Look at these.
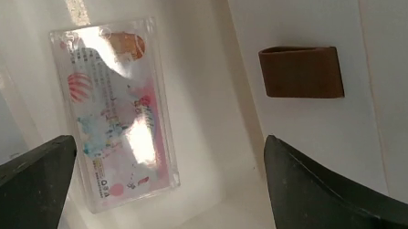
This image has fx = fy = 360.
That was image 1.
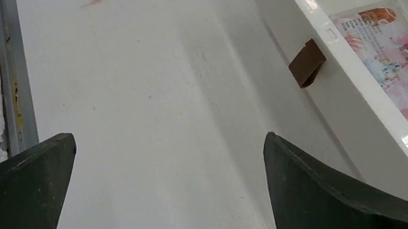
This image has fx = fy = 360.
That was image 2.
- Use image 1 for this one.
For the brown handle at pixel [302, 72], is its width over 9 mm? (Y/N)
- Y.
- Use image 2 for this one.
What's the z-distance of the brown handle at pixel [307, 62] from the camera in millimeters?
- Approximately 265 mm.
